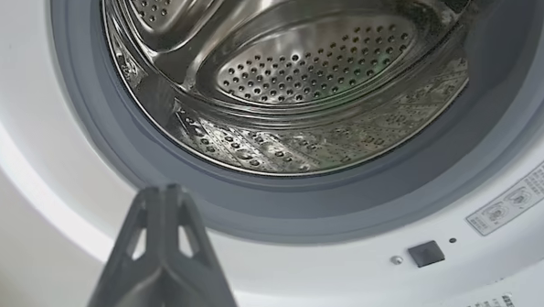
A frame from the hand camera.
pixel (543, 10) camera range ... 29.7 cm
pixel (289, 207) z-depth ... 40.3 cm
depth of pixel (23, 5) ... 29.1 cm
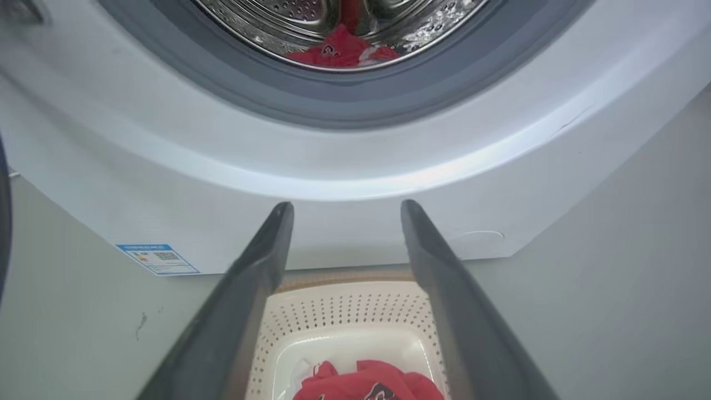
pixel (64, 56) camera range ... 17.6 cm
pixel (632, 141) z-depth ... 25.2 cm
depth of pixel (526, 112) ... 24.1 cm
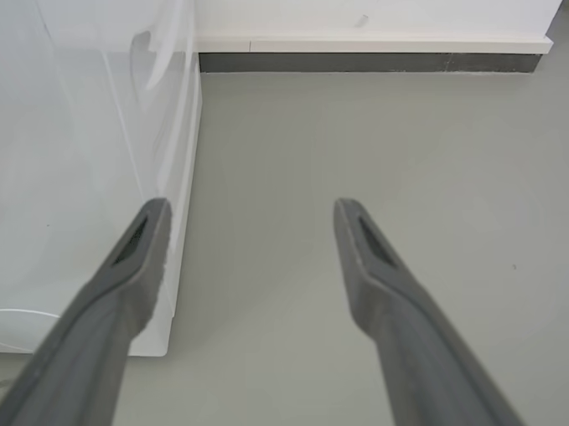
pixel (176, 176) camera range ... 47.2 cm
pixel (405, 160) z-depth ... 68.9 cm
depth of pixel (365, 195) ... 63.4 cm
